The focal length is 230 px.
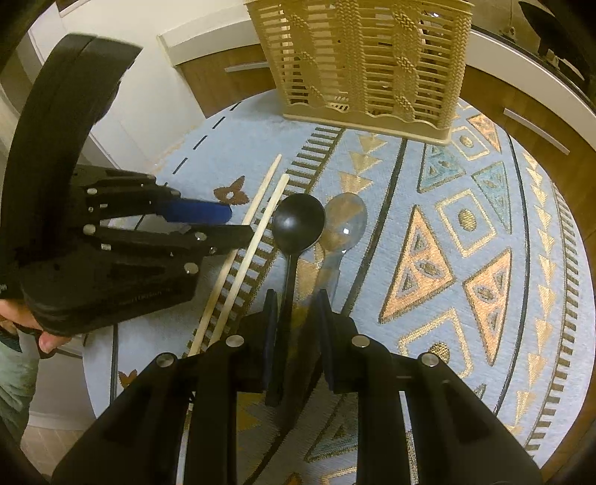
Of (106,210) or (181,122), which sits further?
(181,122)

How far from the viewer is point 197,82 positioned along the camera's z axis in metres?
0.393

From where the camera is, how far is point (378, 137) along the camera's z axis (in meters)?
0.192

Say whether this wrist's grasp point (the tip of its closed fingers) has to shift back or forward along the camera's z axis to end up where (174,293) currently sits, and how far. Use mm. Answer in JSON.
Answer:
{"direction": "back", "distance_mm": 43}

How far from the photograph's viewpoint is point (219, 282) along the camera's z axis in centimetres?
15.9

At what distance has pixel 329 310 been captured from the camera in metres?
0.101

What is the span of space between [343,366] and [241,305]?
9.5 cm

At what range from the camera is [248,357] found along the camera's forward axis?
2.86 inches

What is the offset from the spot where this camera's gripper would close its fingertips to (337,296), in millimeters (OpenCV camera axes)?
(24, -4, 9)

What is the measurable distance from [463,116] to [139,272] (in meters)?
0.326

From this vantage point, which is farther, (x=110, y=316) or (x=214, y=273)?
(x=214, y=273)

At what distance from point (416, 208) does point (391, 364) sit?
0.406ft

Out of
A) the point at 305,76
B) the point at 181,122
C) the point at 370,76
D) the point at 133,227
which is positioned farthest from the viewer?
the point at 181,122

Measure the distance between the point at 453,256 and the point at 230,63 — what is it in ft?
1.528

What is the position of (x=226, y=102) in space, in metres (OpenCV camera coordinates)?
(-0.159, -0.317, 0.430)

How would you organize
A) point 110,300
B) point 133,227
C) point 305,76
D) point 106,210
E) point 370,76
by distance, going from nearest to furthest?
1. point 110,300
2. point 106,210
3. point 370,76
4. point 305,76
5. point 133,227

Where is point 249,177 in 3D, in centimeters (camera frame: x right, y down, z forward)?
(-4.4, -6.0, 20.2)

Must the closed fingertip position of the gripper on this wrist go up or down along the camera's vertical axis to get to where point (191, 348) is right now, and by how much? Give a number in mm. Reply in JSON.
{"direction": "down", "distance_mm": 39}

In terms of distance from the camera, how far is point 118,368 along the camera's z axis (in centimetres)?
14.0

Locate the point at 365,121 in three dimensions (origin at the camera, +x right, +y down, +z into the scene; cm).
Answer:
(6.6, -11.7, 19.2)

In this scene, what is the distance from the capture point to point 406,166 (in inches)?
6.73

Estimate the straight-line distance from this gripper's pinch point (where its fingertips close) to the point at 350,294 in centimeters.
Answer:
3.3

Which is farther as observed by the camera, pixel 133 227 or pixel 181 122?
pixel 181 122

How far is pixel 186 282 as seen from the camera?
0.300ft

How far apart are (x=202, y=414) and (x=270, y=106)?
308 millimetres

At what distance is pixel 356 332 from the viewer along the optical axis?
0.086 m

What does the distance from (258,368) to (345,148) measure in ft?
0.615
